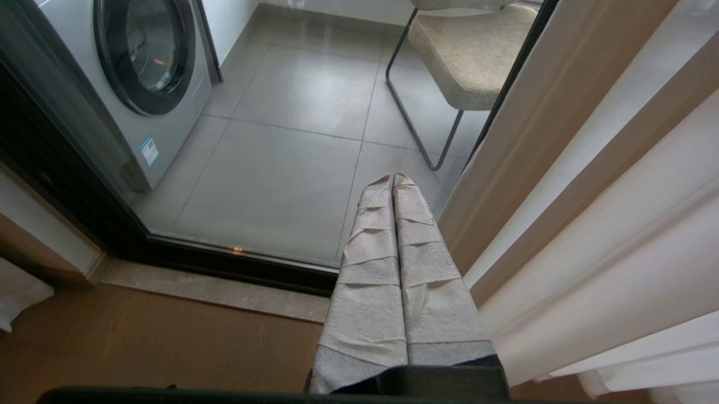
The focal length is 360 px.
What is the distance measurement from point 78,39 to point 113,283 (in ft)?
2.402

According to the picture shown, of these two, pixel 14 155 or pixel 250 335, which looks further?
pixel 250 335

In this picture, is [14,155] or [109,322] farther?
[109,322]

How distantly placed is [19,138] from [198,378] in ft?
2.486

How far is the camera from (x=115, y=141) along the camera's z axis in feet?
3.528

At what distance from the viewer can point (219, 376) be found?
1.059m

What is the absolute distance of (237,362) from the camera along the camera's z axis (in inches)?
42.54

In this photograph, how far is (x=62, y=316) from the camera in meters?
1.108

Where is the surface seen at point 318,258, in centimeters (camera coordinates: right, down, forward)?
(-15.0, 17.8, 117.7)

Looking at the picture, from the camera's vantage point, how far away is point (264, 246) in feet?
3.968

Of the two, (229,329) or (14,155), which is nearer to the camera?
(14,155)

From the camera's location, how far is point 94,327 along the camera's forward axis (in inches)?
43.25

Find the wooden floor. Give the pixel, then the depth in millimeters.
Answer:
(140, 343), 1086 millimeters

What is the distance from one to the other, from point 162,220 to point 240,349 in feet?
1.768

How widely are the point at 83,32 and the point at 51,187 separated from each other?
390 millimetres

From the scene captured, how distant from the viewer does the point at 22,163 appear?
0.789 metres

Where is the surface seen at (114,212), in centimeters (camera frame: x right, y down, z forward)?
(-70.3, 2.5, 100.5)

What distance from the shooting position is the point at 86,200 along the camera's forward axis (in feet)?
3.111
